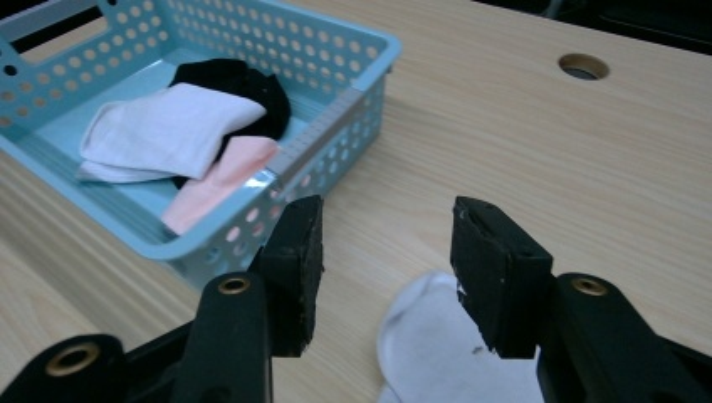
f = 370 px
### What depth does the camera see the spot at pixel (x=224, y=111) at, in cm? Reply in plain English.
From where the picture was taken, the spot at pixel (x=224, y=111) is about 28.3 cm away.

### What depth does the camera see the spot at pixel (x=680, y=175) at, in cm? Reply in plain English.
From where the picture was taken, the spot at pixel (x=680, y=175) is about 28.2 cm away.

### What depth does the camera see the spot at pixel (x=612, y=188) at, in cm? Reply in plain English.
From where the picture was taken, the spot at pixel (x=612, y=188) is about 27.6 cm away.

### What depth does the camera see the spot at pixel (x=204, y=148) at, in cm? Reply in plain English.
From where the picture was taken, the spot at pixel (x=204, y=148) is about 26.7 cm away.

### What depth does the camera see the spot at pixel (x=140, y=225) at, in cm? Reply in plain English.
From where the picture was taken, the spot at pixel (x=140, y=225) is about 26.2 cm away.

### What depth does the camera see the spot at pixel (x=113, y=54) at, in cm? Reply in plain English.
From where the picture was taken, the spot at pixel (x=113, y=54) is about 35.5 cm away.

